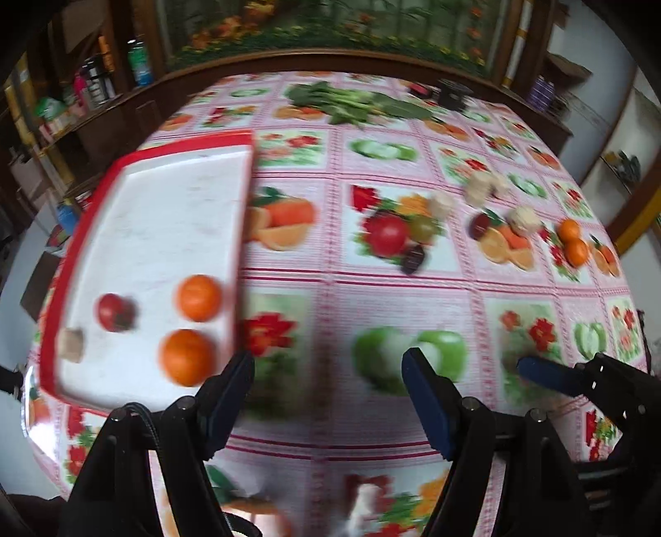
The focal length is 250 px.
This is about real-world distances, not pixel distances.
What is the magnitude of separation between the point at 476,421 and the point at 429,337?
10.9cm

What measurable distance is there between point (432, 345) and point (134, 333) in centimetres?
22.4

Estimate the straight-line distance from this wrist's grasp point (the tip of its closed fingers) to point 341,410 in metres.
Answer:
0.04

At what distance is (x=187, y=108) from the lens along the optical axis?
1.155ft

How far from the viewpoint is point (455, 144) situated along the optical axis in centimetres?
30.6

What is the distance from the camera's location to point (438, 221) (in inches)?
8.74

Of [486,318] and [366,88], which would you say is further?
[366,88]

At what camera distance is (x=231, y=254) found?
19.3 centimetres

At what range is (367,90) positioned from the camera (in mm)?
404

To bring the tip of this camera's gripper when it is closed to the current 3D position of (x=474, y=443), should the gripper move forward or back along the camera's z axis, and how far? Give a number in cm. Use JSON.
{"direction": "back", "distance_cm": 7.8}

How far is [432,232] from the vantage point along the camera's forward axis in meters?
0.20

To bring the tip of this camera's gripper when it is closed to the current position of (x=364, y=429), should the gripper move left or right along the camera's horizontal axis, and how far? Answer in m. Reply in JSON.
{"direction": "right", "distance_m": 0.023}

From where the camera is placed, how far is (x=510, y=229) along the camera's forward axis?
22.6 centimetres

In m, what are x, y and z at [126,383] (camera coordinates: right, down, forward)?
(-0.149, 0.073, 0.133)

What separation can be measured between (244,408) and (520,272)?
0.27 m

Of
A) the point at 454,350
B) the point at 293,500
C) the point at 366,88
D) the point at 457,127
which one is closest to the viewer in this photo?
the point at 293,500

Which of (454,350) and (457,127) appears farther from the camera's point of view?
(457,127)

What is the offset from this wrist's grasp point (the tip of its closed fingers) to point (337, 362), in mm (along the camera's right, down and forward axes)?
(7, 15, 27)

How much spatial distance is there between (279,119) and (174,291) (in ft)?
0.97

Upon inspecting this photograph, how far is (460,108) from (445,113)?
6.2 centimetres

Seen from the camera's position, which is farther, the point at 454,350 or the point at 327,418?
the point at 454,350

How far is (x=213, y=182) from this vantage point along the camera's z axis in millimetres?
236

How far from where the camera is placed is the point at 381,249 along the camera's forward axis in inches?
7.26

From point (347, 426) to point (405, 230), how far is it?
5.61 inches

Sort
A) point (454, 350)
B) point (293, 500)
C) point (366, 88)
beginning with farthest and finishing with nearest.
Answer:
1. point (366, 88)
2. point (454, 350)
3. point (293, 500)

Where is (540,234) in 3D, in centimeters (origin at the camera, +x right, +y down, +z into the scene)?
(26.6, -6.3, 22.9)

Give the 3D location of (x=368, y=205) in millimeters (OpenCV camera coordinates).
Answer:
(39, -74, 227)
